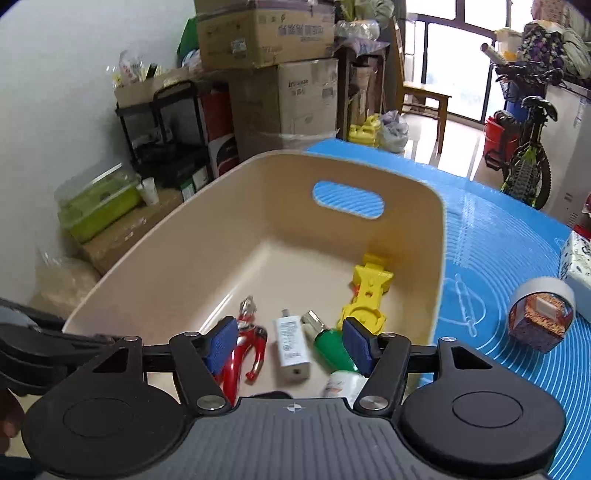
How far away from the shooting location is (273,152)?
29.2 cm

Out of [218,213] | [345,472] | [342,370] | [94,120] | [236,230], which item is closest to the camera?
[345,472]

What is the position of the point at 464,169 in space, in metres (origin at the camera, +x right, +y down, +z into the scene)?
(1.158, -0.618, 1.570)

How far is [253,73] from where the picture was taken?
0.778 metres

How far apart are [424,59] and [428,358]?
3.206m

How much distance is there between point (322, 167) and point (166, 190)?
0.848 metres

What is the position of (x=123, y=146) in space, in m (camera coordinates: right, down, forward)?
(-0.753, -0.493, 0.958)

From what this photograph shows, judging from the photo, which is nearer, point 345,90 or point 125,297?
point 125,297

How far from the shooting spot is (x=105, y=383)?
55 millimetres

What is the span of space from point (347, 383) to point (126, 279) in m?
0.186

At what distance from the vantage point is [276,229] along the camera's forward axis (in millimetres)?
348

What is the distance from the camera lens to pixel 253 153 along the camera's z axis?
1038mm

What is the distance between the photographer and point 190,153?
3.204ft

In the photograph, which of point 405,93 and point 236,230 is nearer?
point 236,230

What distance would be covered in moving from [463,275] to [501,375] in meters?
0.300

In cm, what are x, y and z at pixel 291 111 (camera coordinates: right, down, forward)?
(-1.6, -51.9, 87.2)

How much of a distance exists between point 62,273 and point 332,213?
38.31 inches

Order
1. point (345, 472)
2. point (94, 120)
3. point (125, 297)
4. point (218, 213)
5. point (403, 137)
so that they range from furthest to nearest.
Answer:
point (403, 137) > point (94, 120) > point (218, 213) > point (125, 297) > point (345, 472)

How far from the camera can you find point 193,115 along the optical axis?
2.960 ft

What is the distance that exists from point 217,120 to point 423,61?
2.534 m

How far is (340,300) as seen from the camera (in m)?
0.295

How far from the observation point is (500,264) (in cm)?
31.8
